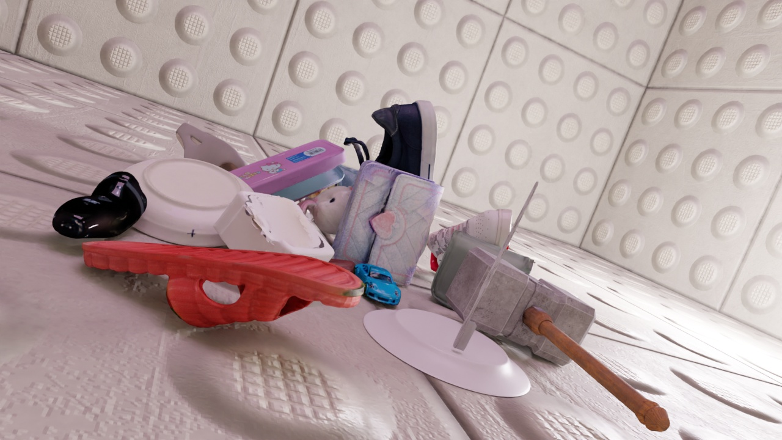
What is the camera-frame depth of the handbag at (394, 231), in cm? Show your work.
Opposite edges: (434, 181), (397, 285)
Real size parallel to the image plane ≈ 15.7 cm
Apparent size = sqrt((434 - 397)^2 + (285 - 181)^2) = 110 px
Focal length ≈ 560 px
Depth = focal length * real size / apparent size = 560 * 15.7 / 110 = 79.9 cm
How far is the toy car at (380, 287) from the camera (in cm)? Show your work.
Opposite edges: (354, 273), (399, 288)
Real size parallel to the image plane ≈ 6.1 cm
Apparent size = sqrt((399 - 354)^2 + (288 - 273)^2) = 47 px
Depth = focal length * real size / apparent size = 560 * 6.1 / 47 = 72.7 cm
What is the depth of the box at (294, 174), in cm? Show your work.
Opposite edges: (246, 184), (344, 149)
Real size parallel to the image plane ≈ 15.8 cm
Apparent size = sqrt((344 - 246)^2 + (184 - 149)^2) = 104 px
Depth = focal length * real size / apparent size = 560 * 15.8 / 104 = 85.1 cm
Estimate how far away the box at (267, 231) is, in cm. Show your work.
Opposite edges: (214, 226), (327, 241)
Real size parallel to the image plane ≈ 12.7 cm
Apparent size = sqrt((327 - 214)^2 + (241 - 226)^2) = 114 px
Depth = focal length * real size / apparent size = 560 * 12.7 / 114 = 62.4 cm
